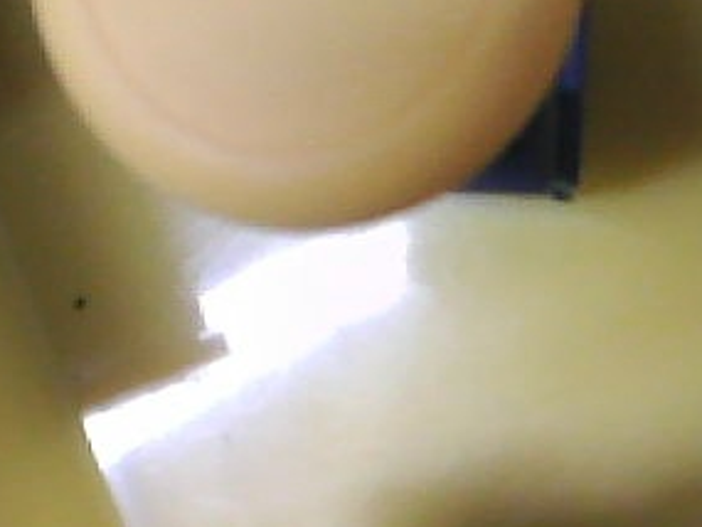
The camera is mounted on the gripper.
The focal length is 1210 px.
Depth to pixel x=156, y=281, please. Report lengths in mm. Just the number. 165
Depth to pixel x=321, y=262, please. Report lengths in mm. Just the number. 160
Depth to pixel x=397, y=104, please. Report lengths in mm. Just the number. 82
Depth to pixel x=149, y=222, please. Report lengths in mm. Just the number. 165
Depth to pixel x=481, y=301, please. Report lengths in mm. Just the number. 155
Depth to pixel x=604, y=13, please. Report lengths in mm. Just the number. 152
